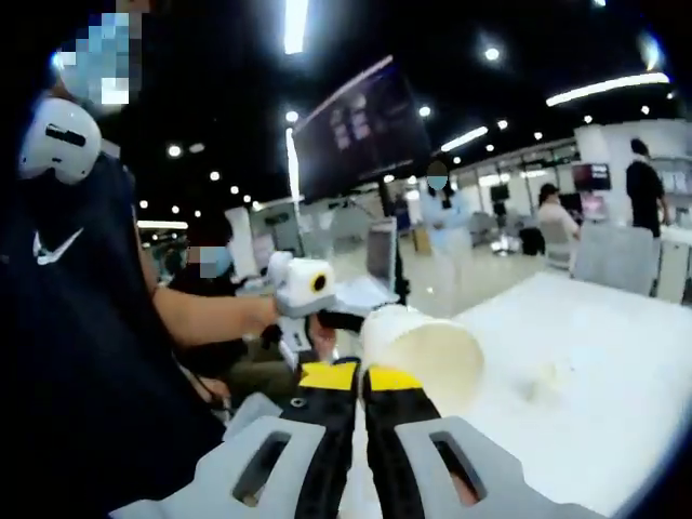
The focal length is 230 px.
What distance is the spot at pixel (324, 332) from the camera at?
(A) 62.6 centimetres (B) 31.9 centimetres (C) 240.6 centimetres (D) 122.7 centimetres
B
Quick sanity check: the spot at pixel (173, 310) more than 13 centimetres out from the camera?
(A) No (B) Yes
B
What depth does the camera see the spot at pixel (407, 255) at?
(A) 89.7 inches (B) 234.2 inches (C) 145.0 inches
B
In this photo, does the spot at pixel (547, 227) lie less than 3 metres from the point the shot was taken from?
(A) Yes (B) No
A
